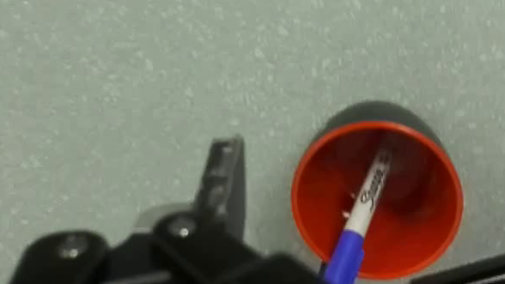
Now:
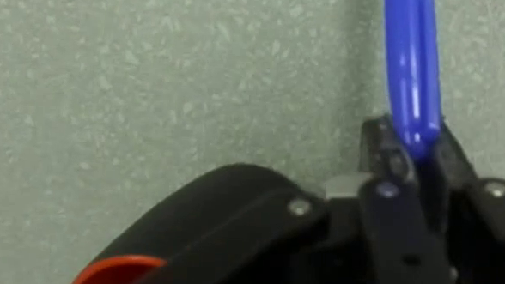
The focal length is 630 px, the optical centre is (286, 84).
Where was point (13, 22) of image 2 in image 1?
[184, 13]
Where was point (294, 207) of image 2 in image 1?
on the gripper
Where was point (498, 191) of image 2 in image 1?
on the gripper
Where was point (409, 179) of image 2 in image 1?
on the gripper
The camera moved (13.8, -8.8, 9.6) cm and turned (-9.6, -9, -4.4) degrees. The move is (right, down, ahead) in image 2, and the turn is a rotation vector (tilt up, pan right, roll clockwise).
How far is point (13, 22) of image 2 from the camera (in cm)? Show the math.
In image 1: (184, 13)
Lens distortion: small
Corrected for the turn = (184, 13) rotated by (9.6, 9, 4.4) degrees = (292, -100)
Shift in x = 292 - 13 = 279 px
Pixels from centre = 292 - 286 = 6 px
Depth = (focal length * move right - pixels from centre * move ahead) / shift = (630 * 13.8 - 6 * 9.6) / 279 = (8694 - 57.6) / 279 = 8636.4 / 279 = 31.0 cm
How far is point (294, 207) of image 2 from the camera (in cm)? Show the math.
In image 1: it moves with the camera, so can't triangulate
Depth by eye ≈ 11.9 cm
